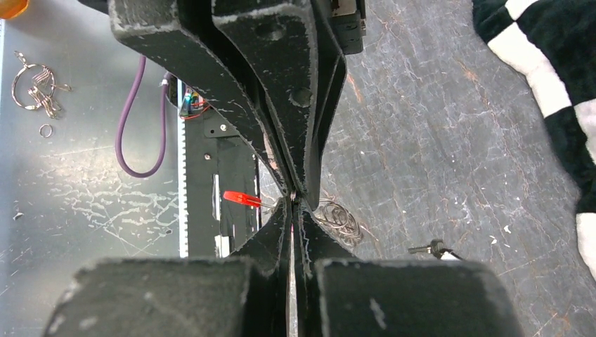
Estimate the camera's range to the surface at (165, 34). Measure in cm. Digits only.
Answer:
7.3
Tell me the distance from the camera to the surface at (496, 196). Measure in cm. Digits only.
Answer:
42.9
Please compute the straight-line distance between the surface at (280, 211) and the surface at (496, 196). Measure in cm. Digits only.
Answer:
42.4
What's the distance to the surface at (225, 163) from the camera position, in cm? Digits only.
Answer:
47.8
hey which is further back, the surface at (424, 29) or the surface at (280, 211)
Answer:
surface at (424, 29)
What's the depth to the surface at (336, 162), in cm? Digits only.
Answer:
46.2
